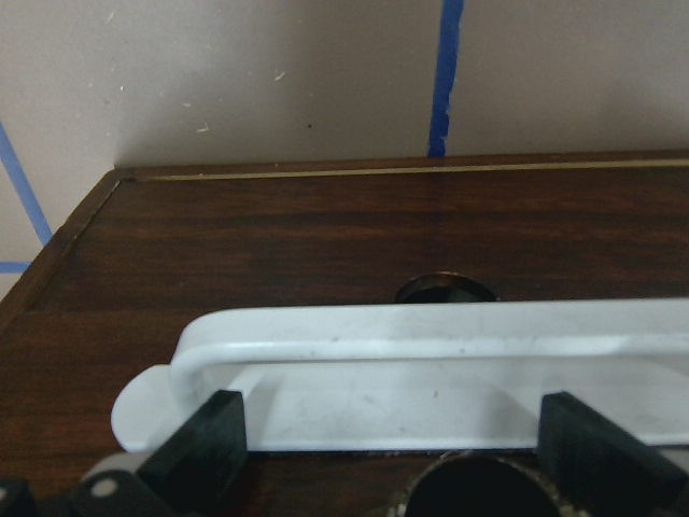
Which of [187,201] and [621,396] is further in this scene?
[187,201]

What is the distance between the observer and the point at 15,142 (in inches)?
10.95

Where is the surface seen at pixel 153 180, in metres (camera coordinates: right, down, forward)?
(-0.109, -0.042, 0.274)

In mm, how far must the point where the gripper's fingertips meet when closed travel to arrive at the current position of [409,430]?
24

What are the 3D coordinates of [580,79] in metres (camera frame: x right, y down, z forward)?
(0.113, -0.088, 0.250)

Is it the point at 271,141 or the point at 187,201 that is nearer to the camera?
the point at 187,201

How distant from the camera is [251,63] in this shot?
0.25 meters

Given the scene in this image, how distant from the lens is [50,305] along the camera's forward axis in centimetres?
19.9

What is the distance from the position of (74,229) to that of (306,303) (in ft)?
0.41

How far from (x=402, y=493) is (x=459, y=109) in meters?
0.19

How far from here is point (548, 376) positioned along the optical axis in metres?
0.17

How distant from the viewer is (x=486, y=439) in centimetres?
16.6

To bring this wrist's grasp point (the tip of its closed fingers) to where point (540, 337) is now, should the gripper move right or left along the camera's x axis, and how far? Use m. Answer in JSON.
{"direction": "right", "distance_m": 0.040}

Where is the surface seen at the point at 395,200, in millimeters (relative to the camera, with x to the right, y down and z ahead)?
(21, -28, 248)

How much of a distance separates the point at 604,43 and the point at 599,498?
0.23m

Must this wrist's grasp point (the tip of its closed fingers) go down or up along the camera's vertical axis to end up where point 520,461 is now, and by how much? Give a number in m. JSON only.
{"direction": "down", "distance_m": 0.024}

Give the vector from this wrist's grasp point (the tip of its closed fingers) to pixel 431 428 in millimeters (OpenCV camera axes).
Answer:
(15, 19, 11)

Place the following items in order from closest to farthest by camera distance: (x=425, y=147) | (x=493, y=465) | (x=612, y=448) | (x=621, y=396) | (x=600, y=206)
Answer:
(x=612, y=448) < (x=493, y=465) < (x=621, y=396) < (x=600, y=206) < (x=425, y=147)

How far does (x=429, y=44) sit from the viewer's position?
241 millimetres

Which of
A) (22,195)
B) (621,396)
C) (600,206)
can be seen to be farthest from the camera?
(22,195)

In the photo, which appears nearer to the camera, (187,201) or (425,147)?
(187,201)

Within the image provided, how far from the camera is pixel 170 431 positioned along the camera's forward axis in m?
0.15

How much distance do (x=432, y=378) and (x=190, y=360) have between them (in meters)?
0.08

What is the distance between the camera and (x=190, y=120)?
26.7 centimetres

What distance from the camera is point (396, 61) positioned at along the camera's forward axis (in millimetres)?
246

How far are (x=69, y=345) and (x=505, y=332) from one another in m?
0.15

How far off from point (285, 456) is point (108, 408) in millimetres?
59
